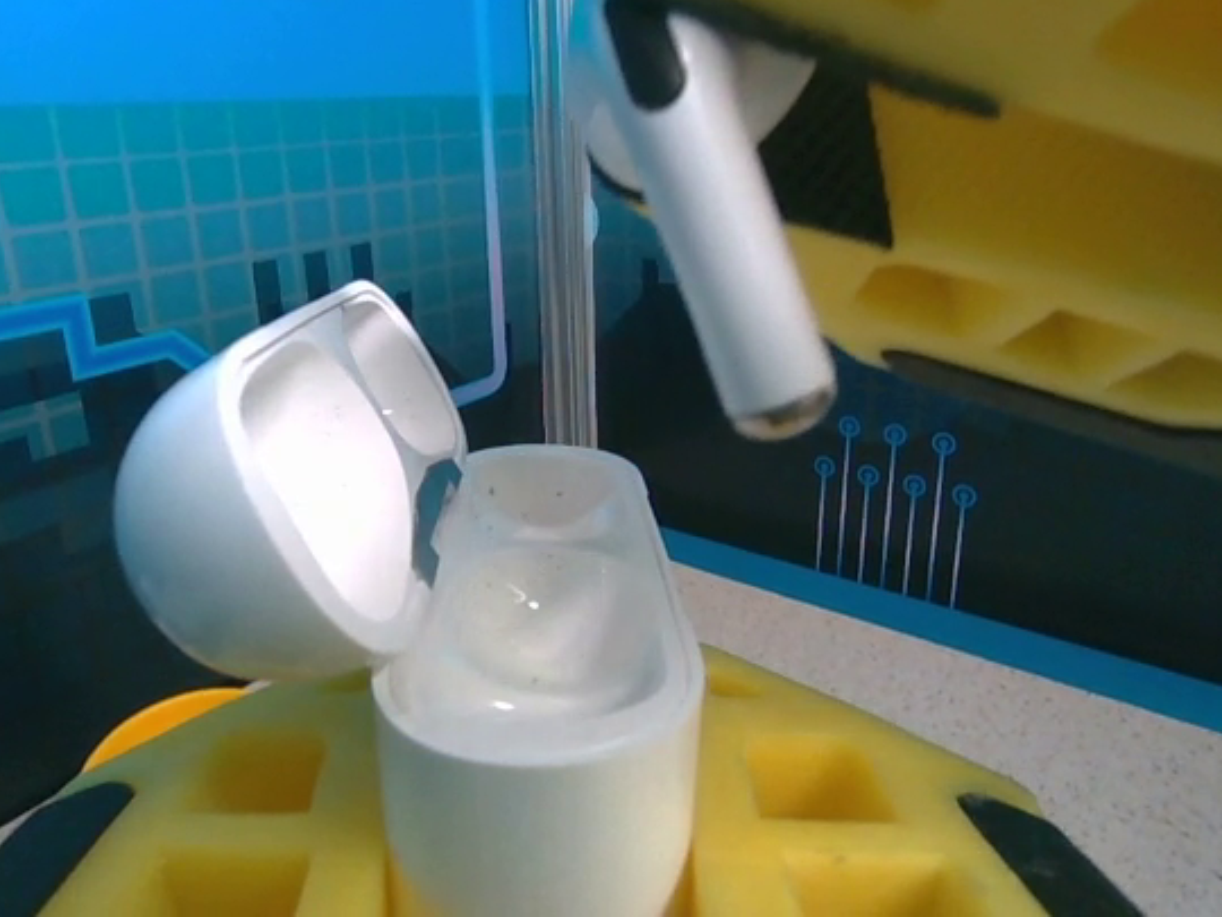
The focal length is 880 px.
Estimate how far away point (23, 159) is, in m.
0.482
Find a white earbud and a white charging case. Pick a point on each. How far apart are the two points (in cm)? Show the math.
White earbud: at (711, 216), depth ≈ 4.4 cm
White charging case: at (535, 623), depth ≈ 6.2 cm
Difference across the image ≈ 2.7 cm
Depth difference = 6.2 − 4.4 = 1.8 cm
Distance = √(difference across the image² + depth difference²) = √(2.7² + 1.8²) = 3.2 cm
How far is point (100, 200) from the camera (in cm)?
51.7
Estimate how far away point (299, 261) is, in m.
0.631
